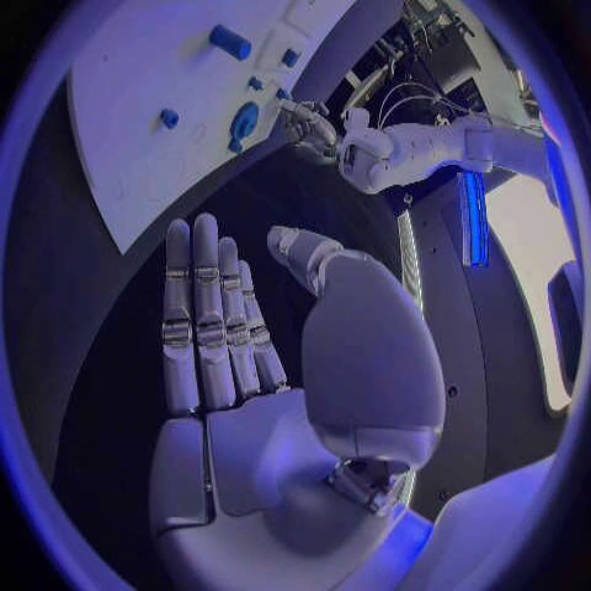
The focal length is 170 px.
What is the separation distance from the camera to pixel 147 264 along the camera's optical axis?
0.23 meters

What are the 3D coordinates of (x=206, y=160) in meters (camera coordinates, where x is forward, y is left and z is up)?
(0.211, 0.133, 0.170)

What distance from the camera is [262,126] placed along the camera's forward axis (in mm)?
286

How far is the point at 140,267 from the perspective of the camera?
223 mm

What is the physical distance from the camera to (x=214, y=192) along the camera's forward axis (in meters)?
0.35

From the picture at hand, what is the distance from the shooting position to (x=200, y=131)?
15.2 cm

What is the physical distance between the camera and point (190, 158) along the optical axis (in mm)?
172

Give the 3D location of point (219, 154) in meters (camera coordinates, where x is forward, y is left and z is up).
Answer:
(0.233, 0.122, 0.194)

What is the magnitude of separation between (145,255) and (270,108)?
0.32m

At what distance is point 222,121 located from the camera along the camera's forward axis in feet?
0.57

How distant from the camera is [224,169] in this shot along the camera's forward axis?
0.32 metres

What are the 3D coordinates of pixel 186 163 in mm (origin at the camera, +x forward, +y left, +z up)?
(173, 141, 144)

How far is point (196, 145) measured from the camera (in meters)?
0.17
